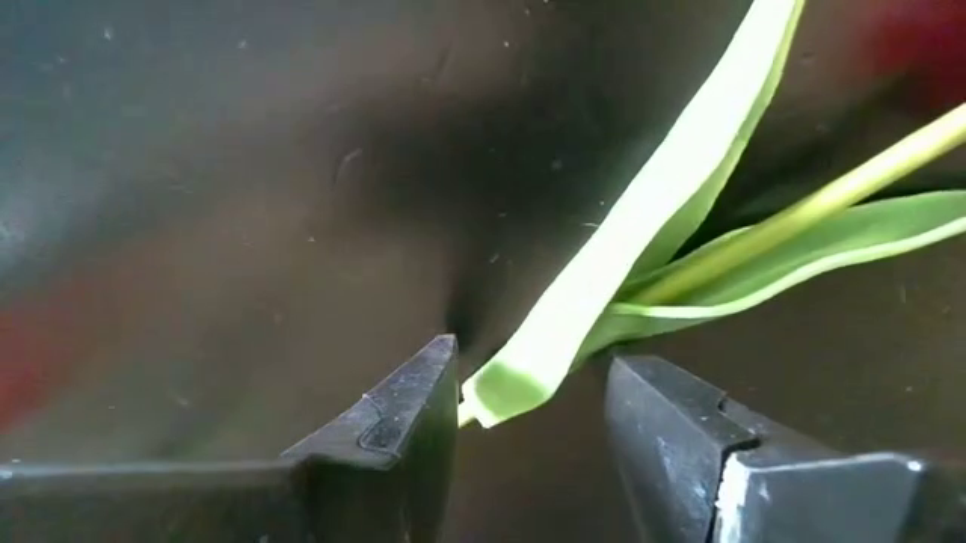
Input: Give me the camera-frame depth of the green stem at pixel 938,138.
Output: 7.3 cm.
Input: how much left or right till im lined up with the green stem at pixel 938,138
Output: Right: 5.7 cm.
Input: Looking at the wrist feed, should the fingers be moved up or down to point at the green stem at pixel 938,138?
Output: Up.
